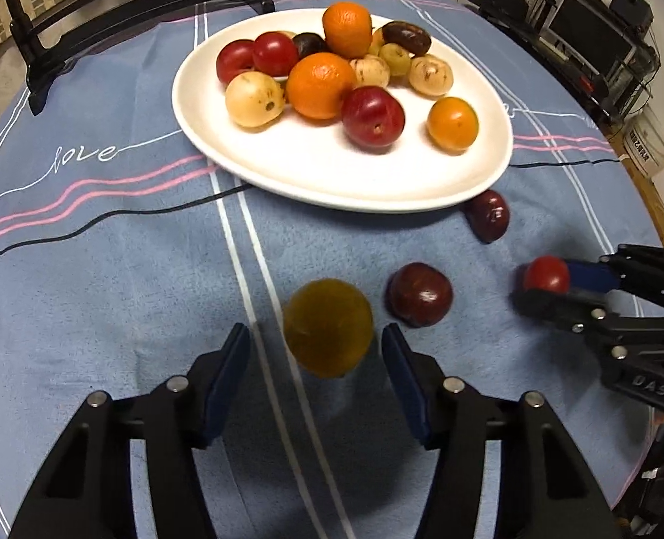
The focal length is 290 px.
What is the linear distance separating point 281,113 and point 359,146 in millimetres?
60

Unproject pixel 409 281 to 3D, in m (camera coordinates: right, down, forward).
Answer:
(0.036, 0.006, 0.131)

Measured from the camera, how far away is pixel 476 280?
15.7cm

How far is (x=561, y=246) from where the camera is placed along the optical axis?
6.80 inches

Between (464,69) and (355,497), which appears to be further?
(464,69)

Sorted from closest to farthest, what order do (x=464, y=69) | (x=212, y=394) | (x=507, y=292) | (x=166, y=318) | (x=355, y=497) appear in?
(x=212, y=394)
(x=355, y=497)
(x=166, y=318)
(x=507, y=292)
(x=464, y=69)

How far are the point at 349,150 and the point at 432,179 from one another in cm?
5.6

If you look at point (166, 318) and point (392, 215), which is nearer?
point (166, 318)

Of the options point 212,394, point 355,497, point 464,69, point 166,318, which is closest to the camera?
point 212,394

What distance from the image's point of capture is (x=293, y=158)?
0.163 m

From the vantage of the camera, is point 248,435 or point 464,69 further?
point 464,69

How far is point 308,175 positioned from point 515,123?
22.4 cm

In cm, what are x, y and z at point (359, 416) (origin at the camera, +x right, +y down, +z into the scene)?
(1.4, 6.9, 12.3)

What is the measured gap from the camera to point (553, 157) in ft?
0.682

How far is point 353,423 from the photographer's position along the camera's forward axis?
0.122m

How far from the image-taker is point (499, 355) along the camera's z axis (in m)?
0.140

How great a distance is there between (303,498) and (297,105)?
0.216m

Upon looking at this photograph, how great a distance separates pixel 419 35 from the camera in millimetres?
167

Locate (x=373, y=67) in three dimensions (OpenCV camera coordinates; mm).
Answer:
(31, -141, 166)

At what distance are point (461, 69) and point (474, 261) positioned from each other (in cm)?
18.7

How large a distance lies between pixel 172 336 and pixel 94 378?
2.18 inches

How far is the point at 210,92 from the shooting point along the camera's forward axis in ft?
0.545

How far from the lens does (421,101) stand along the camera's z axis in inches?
7.89
